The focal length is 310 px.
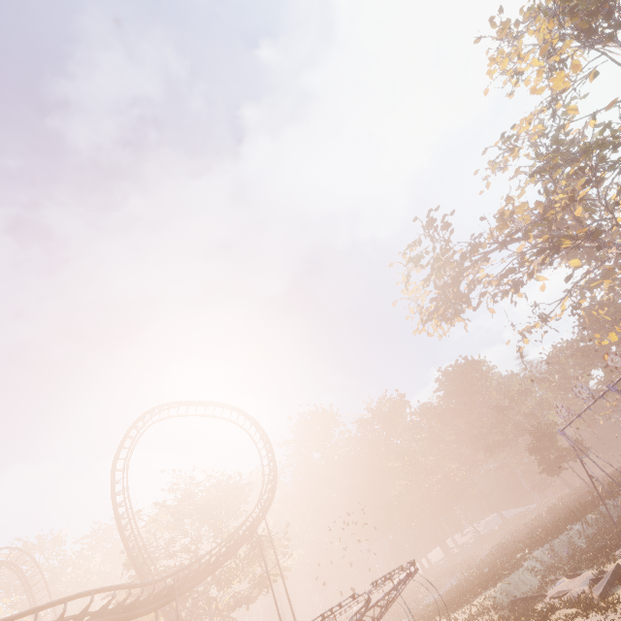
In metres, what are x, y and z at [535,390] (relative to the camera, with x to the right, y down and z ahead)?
(41.58, 14.82, 57.47)

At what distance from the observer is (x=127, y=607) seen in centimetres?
1661

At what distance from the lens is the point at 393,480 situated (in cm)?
6569

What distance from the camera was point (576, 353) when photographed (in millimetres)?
51375

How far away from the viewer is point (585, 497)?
37.9m

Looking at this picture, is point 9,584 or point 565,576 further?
point 9,584

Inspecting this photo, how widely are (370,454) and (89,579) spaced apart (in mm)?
58227

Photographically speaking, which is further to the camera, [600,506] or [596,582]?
[600,506]

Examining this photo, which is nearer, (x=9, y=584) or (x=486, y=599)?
(x=486, y=599)

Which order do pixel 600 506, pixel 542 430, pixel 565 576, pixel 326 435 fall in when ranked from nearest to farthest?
pixel 565 576 → pixel 600 506 → pixel 542 430 → pixel 326 435

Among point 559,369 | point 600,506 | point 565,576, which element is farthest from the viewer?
point 559,369

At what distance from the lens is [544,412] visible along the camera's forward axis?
188 ft

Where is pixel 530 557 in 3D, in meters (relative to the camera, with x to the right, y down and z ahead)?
(17.36, 19.51, 24.53)

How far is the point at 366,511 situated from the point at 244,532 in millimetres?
49635

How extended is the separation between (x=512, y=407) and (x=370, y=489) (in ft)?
105

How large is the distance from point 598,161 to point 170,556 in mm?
45544

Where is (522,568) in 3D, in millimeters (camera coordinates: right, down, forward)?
(15129, 18383, 22156)

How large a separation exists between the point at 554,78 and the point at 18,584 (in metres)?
102

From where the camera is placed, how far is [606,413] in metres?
52.3

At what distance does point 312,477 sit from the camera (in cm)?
6506

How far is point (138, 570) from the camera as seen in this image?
24.6 m

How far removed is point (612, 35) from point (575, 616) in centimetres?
3983

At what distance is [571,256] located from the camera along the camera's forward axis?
49.4 meters
